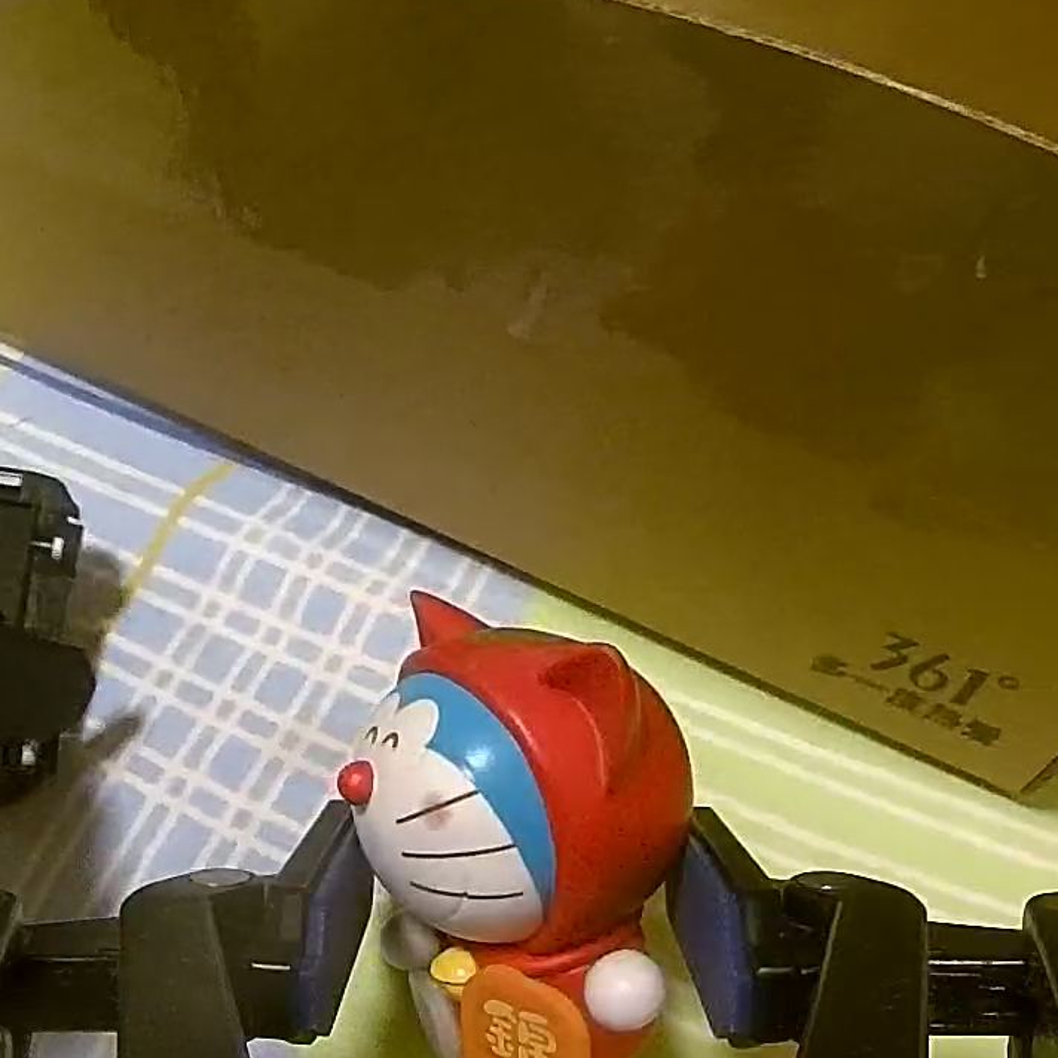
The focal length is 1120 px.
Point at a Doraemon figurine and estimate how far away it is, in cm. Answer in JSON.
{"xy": [519, 774], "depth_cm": 11.6}
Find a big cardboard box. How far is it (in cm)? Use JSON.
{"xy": [898, 299], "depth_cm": 12.3}
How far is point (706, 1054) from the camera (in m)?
0.171
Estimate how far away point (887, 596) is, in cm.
16.7
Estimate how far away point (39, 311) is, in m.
0.232
